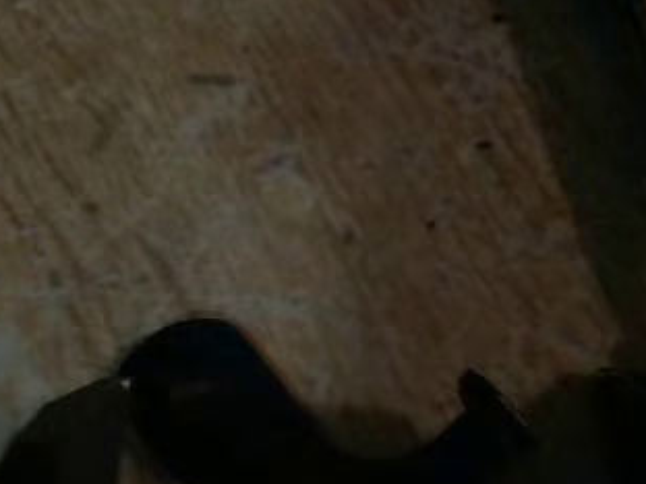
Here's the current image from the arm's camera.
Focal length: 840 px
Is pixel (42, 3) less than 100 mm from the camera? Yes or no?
No.
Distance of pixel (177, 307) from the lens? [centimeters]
I'd estimate 15.0 cm.
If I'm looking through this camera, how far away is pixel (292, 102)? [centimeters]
Roughly 15.8 cm.
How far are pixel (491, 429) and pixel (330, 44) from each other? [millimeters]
I get 77 mm.
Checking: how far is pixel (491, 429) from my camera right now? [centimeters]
Its depth is about 13.3 cm.
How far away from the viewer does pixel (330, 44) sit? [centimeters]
Somewhere near 16.0 cm.
